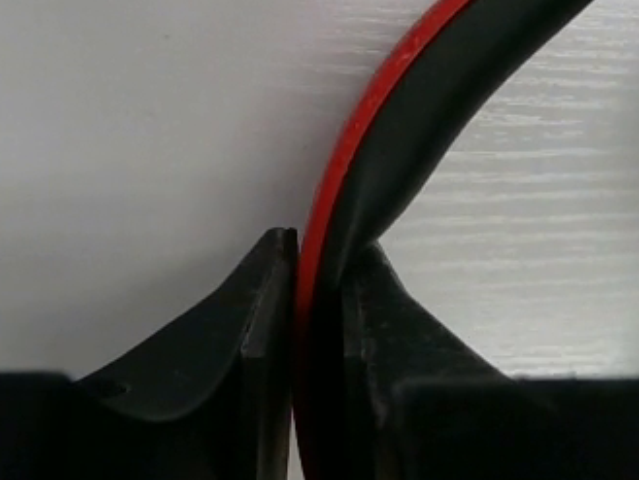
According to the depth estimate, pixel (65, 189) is 6.3 in from the camera.
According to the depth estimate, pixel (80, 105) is 6.2 in from the camera.
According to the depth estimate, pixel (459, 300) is 6.7 in from the camera.
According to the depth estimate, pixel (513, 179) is 6.5 in from the camera.
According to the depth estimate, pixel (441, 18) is 4.5 in from the camera.
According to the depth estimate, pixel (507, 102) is 6.3 in from the camera.
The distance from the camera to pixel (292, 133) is 6.3 in.
